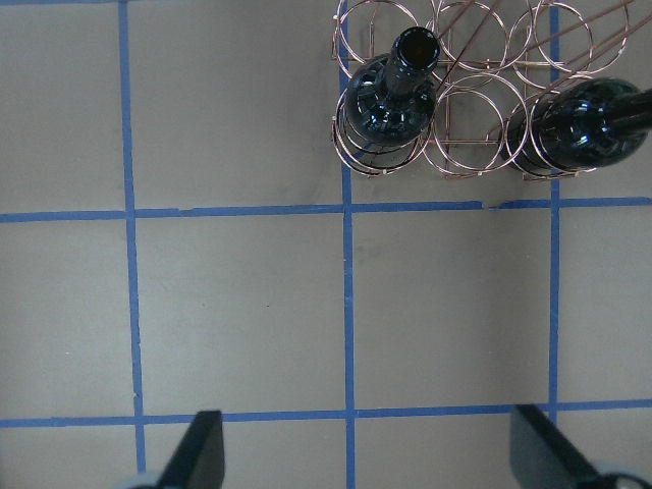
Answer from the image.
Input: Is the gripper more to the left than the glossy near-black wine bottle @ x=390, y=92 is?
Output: yep
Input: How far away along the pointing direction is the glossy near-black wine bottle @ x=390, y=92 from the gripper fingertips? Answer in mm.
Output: 183
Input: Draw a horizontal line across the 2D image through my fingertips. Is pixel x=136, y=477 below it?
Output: yep
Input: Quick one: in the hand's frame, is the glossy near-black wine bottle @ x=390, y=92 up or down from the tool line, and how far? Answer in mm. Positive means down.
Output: -149
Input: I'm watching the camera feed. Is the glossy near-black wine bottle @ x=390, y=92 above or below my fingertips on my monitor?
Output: above
